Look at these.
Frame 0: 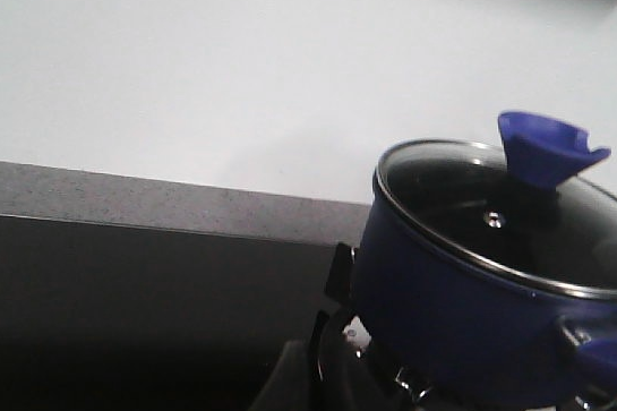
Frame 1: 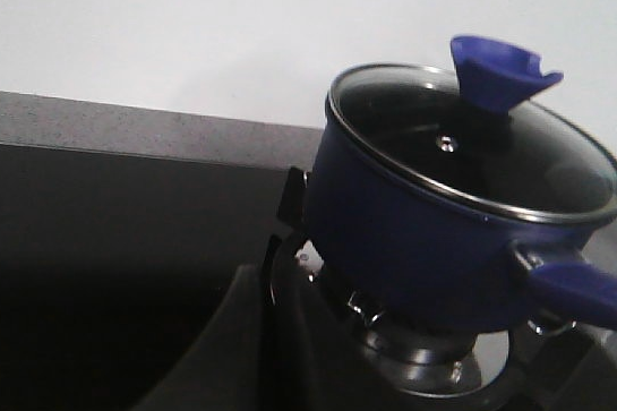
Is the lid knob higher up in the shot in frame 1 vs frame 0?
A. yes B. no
A
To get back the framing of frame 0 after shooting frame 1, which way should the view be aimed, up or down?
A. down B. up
B
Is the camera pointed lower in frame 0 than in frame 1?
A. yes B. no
B
